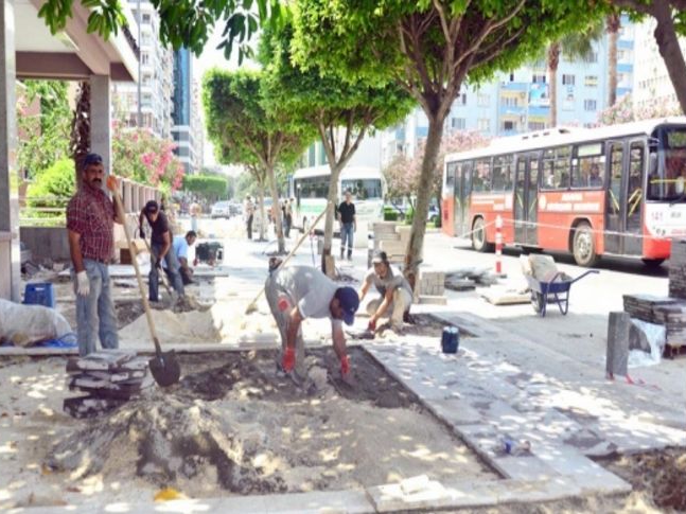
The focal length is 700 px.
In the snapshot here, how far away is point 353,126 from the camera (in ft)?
52.7

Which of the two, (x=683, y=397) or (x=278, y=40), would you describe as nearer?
(x=683, y=397)

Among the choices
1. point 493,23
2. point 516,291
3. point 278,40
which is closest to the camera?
point 493,23

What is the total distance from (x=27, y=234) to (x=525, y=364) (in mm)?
11587

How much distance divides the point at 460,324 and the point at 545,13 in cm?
418

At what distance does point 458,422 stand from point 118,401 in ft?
8.08

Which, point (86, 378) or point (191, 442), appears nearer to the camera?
point (191, 442)

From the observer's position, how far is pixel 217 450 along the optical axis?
4.13 m

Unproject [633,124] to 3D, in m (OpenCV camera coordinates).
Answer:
(6.48, -2.96, 15.68)

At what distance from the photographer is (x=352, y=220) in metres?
18.7

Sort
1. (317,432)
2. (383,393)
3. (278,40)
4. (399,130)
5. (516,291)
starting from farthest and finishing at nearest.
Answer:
(399,130) > (278,40) > (516,291) > (383,393) > (317,432)

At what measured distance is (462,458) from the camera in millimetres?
4430

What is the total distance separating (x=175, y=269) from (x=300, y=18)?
164 inches

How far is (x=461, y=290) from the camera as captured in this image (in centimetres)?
1349

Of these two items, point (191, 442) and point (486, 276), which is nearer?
point (191, 442)

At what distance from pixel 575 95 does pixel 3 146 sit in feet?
212

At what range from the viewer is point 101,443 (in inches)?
164

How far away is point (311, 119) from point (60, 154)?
946 centimetres

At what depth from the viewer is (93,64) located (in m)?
14.5

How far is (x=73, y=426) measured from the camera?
487cm

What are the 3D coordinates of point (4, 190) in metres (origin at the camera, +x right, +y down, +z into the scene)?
(-4.02, -0.79, 8.29)

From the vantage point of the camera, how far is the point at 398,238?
16107 millimetres

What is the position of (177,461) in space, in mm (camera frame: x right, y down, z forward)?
(-959, 1186, 4049)
